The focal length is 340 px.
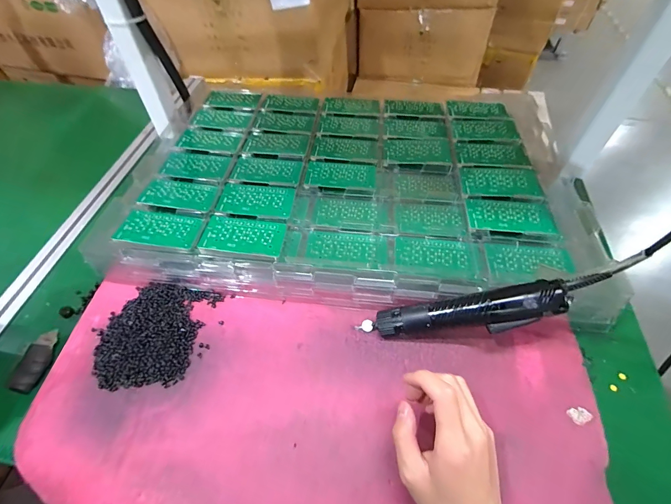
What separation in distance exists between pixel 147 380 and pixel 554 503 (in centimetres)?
43.5

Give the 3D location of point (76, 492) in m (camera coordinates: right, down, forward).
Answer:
(-0.257, 0.237, 0.328)

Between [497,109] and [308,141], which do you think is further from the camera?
[497,109]

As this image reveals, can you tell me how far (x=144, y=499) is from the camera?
32.3 cm

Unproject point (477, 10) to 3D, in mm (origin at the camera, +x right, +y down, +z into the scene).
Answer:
(521, -887, 1291)

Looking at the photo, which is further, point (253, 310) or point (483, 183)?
point (483, 183)

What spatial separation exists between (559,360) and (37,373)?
61.6 centimetres

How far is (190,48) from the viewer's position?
1016mm

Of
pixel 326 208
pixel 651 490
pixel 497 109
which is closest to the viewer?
pixel 651 490

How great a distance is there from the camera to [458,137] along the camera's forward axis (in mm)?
587

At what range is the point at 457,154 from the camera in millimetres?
560

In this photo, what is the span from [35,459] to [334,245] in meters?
0.40

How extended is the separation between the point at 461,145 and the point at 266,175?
0.32 meters

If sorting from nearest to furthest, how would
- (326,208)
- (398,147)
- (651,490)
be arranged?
(651,490) → (326,208) → (398,147)

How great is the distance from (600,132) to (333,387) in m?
0.54

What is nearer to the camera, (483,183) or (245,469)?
(245,469)

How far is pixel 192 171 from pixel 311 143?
19.9 centimetres

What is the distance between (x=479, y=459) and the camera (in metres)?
0.27

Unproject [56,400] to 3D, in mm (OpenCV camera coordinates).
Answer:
(-318, 168, 378)

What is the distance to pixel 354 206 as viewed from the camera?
504mm

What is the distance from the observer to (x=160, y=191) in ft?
1.66

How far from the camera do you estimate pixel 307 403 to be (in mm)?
377

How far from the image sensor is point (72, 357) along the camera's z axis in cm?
40.5
